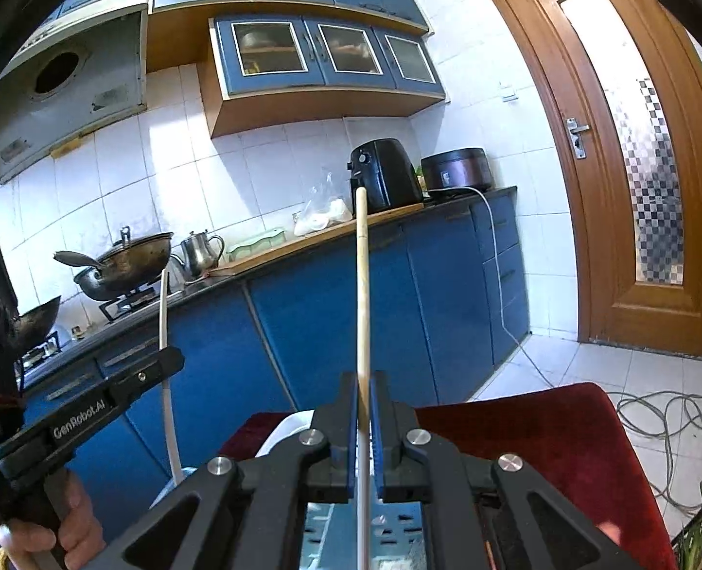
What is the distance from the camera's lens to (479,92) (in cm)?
112.1

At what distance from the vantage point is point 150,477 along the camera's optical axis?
0.468 metres

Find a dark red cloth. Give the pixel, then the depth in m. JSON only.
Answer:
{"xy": [553, 434], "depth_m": 0.243}

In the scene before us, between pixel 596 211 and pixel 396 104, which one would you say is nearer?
pixel 596 211

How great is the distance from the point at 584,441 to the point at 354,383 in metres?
0.293

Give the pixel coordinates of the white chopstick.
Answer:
[164, 307]

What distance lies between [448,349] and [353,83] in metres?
1.058

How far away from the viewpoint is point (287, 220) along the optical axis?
1.181 metres

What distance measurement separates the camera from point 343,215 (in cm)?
99.3

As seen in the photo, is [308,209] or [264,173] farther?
[264,173]

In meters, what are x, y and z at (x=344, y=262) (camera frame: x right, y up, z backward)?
(-0.016, 0.056, -0.744)

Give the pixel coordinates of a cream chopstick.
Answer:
(362, 283)

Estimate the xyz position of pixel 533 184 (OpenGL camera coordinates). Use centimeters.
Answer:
(82.2, 47.1, -111.9)

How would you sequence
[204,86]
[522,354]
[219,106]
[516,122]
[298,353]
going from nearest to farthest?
[298,353] → [219,106] → [204,86] → [516,122] → [522,354]

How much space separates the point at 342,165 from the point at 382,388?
52.56 inches

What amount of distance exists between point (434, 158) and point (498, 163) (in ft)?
1.100

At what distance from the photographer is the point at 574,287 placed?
1.106 metres

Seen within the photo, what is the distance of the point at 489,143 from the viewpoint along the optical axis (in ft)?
3.980

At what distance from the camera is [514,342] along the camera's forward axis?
127.7 centimetres

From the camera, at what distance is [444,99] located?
128.4 cm
